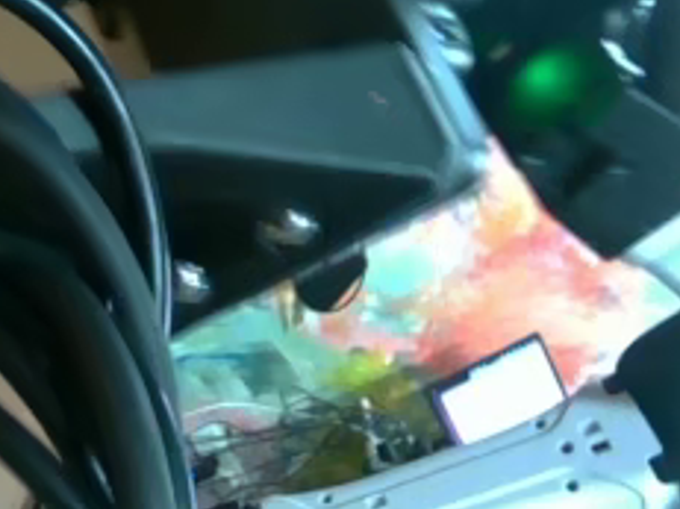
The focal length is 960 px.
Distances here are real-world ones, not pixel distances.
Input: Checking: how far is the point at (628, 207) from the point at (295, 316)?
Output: Approx. 2408 mm.
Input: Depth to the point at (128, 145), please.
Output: Approx. 104 mm.
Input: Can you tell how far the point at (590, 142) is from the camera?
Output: Approx. 256 mm.
